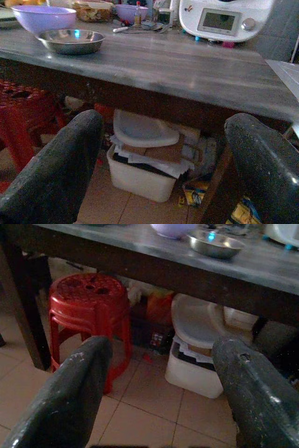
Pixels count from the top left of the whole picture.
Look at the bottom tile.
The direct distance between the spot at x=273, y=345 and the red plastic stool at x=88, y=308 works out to 83.7 centimeters.
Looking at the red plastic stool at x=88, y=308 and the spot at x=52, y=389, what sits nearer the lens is the spot at x=52, y=389.
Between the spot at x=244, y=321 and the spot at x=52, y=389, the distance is 91.3 centimeters.
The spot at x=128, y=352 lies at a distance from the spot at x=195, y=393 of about 42.6 centimeters.
